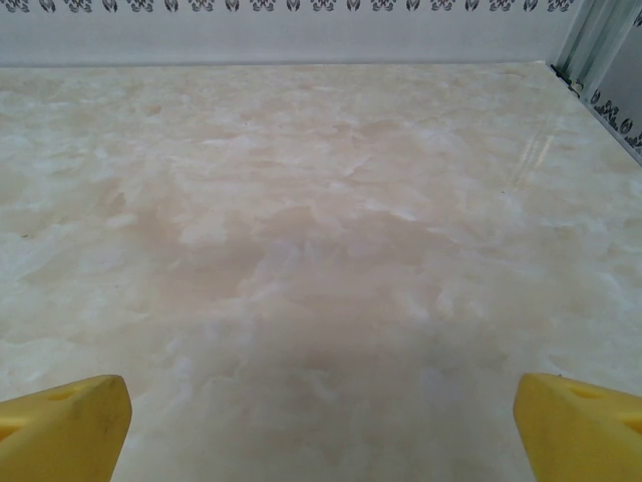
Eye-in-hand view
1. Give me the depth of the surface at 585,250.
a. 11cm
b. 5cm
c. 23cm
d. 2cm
c
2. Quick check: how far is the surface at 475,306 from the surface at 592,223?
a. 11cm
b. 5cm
a
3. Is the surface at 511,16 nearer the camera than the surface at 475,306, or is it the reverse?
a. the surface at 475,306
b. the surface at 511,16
a
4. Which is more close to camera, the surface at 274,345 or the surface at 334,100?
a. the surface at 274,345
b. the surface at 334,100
a
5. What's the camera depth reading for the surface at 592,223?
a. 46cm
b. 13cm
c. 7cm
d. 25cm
d
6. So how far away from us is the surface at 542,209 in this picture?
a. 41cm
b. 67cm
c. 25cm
c
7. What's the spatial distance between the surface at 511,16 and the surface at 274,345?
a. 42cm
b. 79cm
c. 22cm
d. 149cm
a
